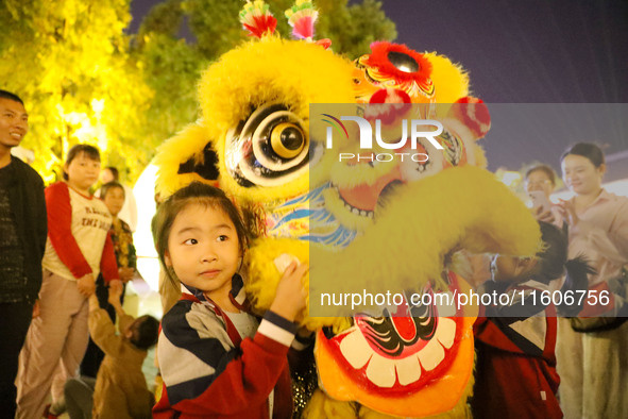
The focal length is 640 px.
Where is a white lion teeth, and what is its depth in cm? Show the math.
Location: (397, 366)
Edge pixels: (349, 363), (451, 347)
Size in pixels = √((451 - 349)² + (363 - 347)²) = 103 px
True size ≈ 27.3 cm
Depth = focal length · true size / size in pixels = 640 · 27.3 / 103 = 169.6 cm
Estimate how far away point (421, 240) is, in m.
1.666
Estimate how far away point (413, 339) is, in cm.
173.2
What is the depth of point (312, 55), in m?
1.711
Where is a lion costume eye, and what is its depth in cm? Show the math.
Location: (268, 148)
Edge pixels: (232, 174), (303, 121)
Size in pixels = √((303 - 232)² + (174 - 121)²) = 89 px
True size ≈ 23.7 cm
Depth = focal length · true size / size in pixels = 640 · 23.7 / 89 = 170.4 cm
